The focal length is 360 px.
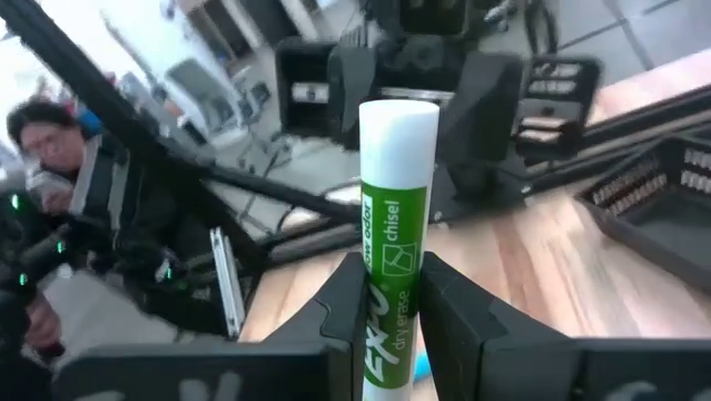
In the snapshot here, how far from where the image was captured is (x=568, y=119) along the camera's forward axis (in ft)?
0.643

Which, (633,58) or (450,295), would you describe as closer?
(450,295)

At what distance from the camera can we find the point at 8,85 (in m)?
3.386

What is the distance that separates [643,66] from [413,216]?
2.465 m

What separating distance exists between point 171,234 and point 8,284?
848 mm

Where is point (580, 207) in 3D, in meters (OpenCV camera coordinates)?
(0.244, 0.008, 0.388)

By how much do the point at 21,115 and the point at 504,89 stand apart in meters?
1.615

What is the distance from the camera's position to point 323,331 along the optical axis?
0.061 m

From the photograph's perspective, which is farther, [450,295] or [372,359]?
[372,359]

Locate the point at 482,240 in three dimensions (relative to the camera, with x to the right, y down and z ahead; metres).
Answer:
(0.148, 0.046, 0.420)

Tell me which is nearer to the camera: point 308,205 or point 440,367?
point 440,367

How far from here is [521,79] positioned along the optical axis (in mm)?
184

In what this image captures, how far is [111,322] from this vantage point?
8.174 ft

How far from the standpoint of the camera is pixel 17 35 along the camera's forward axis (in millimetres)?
379

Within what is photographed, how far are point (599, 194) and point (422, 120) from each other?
1.110ft

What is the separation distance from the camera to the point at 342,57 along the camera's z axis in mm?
204

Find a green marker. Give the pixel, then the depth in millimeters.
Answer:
(395, 262), 89 millimeters

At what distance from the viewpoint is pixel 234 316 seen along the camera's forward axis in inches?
20.36
